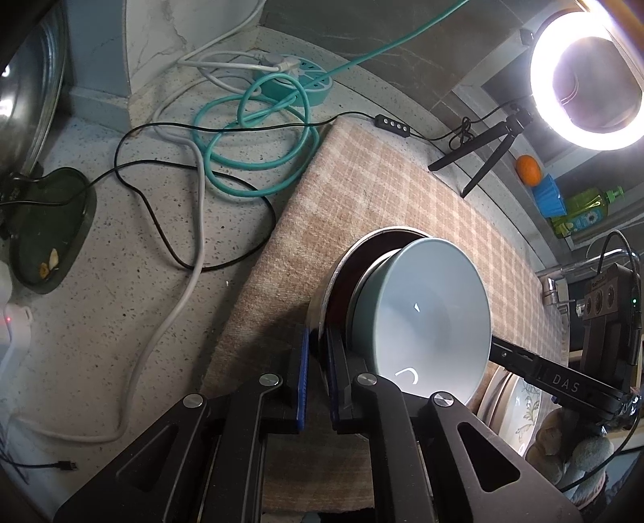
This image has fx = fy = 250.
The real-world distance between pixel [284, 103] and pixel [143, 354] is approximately 318 mm.
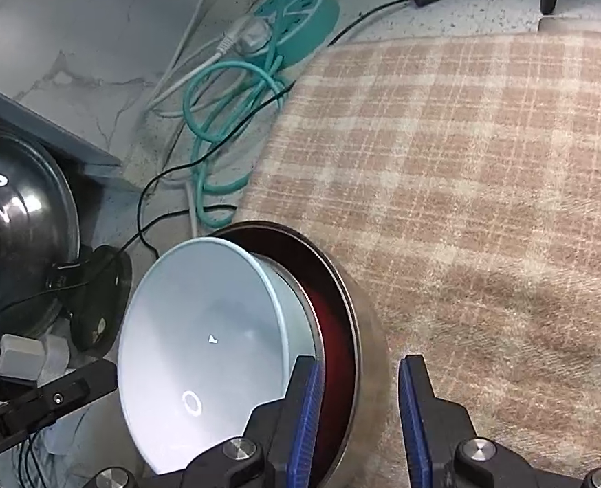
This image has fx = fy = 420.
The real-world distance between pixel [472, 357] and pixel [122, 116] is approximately 439 mm.
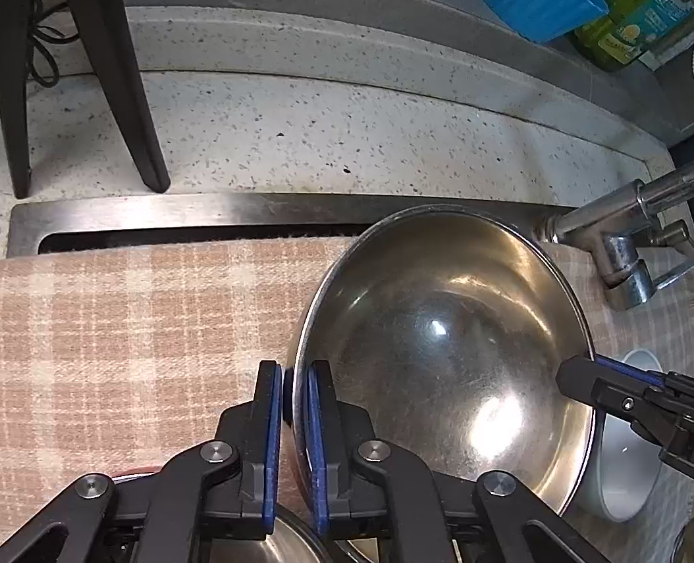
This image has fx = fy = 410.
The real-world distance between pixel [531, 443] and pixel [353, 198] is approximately 179 mm.
